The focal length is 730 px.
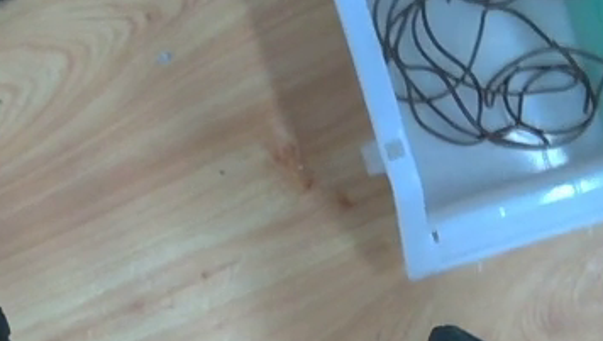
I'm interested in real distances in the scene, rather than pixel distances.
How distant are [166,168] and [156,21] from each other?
0.072m

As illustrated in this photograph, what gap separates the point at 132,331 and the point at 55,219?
69 millimetres

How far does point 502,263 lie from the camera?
1.182 feet

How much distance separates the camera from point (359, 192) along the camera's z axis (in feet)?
1.181

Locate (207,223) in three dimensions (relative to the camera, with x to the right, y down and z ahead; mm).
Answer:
(-47, 26, 358)

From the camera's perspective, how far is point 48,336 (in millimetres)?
354

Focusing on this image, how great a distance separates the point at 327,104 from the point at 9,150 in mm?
160

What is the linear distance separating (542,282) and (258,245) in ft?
0.450

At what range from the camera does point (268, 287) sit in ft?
1.172

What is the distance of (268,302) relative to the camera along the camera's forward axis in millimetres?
357

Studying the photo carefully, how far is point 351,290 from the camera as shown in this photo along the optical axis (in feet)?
1.175

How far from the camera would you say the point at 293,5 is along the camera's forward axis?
14.26 inches

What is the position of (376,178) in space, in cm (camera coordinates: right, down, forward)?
(3.5, 0.5, 36.0)

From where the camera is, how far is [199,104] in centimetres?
36.0

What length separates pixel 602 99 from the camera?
1.152ft

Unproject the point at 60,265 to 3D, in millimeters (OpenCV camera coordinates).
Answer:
(-122, 47, 355)

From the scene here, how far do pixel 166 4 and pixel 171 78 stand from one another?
0.119 ft

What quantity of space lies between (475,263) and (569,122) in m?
0.078
